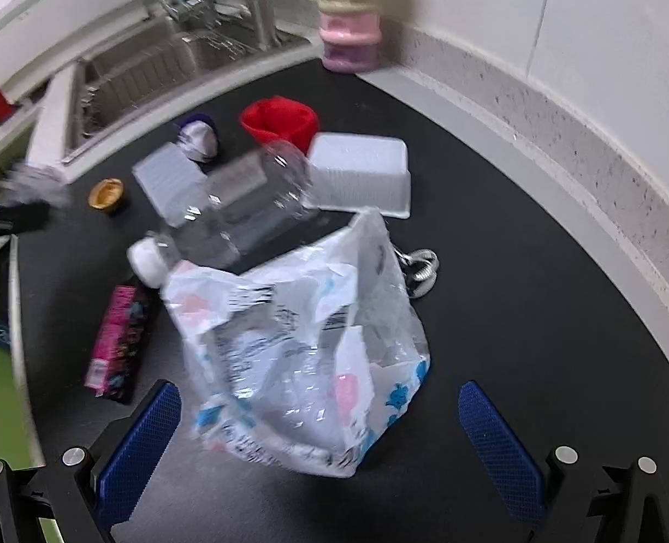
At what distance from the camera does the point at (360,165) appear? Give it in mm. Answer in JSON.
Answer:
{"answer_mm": 217}
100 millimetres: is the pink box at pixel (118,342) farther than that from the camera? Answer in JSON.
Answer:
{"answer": true}
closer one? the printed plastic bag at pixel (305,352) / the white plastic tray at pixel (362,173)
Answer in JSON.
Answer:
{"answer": "printed plastic bag"}
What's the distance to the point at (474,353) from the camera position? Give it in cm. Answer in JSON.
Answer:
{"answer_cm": 19}
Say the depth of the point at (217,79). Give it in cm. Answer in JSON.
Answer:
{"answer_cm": 38}
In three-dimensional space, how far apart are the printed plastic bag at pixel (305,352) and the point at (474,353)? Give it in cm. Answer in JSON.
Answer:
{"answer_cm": 10}
